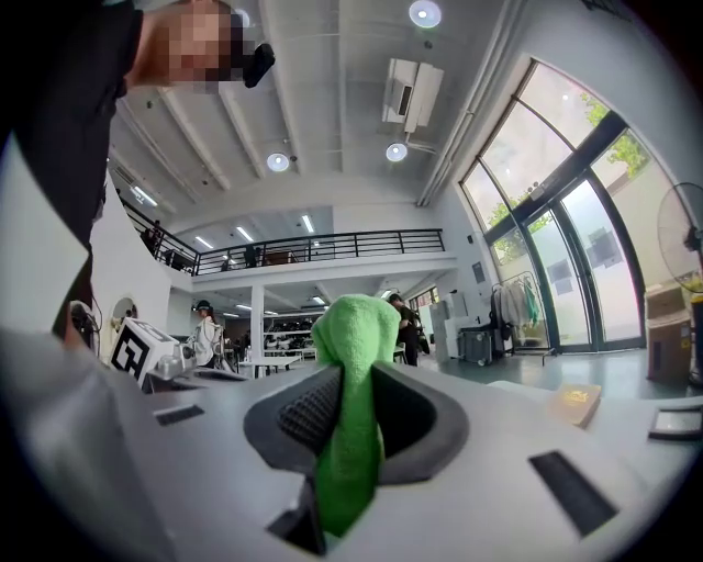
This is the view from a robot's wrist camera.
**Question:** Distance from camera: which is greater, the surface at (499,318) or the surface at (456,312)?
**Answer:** the surface at (456,312)

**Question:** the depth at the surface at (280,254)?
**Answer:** 4.63 meters

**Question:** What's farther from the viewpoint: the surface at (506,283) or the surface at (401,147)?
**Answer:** the surface at (401,147)

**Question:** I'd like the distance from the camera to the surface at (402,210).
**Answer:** 5.09 meters

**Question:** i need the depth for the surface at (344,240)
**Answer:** 4.62 meters

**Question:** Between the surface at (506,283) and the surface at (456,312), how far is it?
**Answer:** 1.65 meters

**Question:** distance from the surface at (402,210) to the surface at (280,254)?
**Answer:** 4.10 meters

